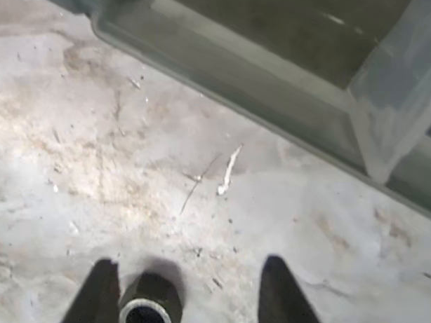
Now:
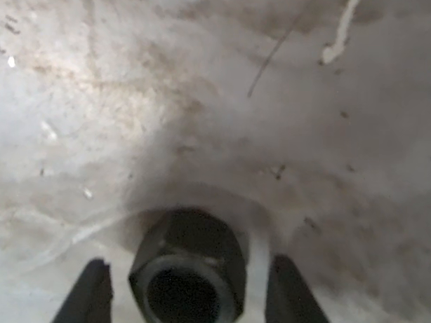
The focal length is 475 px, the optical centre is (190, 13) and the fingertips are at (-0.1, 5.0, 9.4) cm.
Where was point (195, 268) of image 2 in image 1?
[152, 306]
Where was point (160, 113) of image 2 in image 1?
[136, 219]
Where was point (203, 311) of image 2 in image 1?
out of view
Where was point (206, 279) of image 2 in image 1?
[158, 313]
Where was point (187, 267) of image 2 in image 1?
[148, 305]
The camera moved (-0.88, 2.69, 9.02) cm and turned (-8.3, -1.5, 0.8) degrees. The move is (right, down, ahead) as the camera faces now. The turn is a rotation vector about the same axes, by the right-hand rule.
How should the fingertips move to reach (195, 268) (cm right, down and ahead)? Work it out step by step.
In image 1: (152, 306)
Lens distortion: small, but non-square pixels can throw off triangulation
Estimated depth ≈ 8.8 cm
Right of the camera ≈ 0.1 cm
Down from the camera ≈ 4.4 cm
From the fingertips = (right, down, depth) − fingertips = (0.1, 4.4, 8.8) − (-0.1, 5.0, 9.4) = (0.2, -0.6, -0.6) cm
If I closed now, would that point be between the fingertips? yes
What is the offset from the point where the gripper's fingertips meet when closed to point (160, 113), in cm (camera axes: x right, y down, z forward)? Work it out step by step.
In image 1: (136, 219)
Lens distortion: small, but non-square pixels can throw off triangulation
Estimated depth ≈ 9.5 cm
Right of the camera = (x − centre x) × depth / focal length = (160 − 190) × 9.5 / 475 = -0.6 cm
Down from the camera = (y − centre y) × depth / focal length = (113 − 13) × 9.5 / 475 = 2.0 cm
From the fingertips = (right, down, depth) − fingertips = (-0.6, 2.0, 9.5) − (-0.1, 5.0, 9.4) = (-0.5, -3.0, 0.1) cm
If I closed now, would that point be between the fingertips? no
